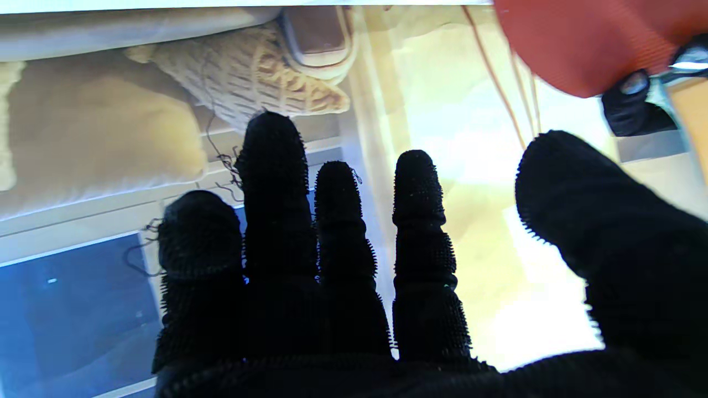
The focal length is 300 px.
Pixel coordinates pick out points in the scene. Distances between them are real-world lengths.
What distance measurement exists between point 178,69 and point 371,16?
0.334m

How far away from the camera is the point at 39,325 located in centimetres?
40.2

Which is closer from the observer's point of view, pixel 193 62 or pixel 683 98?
pixel 683 98

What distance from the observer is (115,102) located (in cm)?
42.6

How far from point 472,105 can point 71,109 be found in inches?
25.67

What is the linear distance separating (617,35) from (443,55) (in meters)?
0.438

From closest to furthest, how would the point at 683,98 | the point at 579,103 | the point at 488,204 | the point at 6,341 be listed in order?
the point at 683,98 → the point at 6,341 → the point at 488,204 → the point at 579,103

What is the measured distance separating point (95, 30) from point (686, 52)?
59.3 centimetres

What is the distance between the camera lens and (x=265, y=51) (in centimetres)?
48.4

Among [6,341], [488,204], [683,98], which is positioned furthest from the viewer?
[488,204]

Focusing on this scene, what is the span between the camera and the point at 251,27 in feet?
1.576

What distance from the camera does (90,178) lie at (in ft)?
1.366

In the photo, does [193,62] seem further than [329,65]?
No

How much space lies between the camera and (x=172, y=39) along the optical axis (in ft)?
1.464

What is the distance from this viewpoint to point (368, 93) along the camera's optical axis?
52.6 cm

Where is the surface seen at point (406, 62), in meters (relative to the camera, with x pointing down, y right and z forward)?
(-0.250, 0.100, 0.552)

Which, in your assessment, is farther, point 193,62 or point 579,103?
point 579,103

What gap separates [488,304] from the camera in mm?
578

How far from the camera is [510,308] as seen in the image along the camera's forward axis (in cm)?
59.5

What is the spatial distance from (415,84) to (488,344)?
1.672 feet

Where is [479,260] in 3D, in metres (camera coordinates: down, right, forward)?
(0.118, 0.242, 0.575)

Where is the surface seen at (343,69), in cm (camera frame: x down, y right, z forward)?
(-22.1, -1.5, 51.5)

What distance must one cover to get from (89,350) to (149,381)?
9.1 centimetres
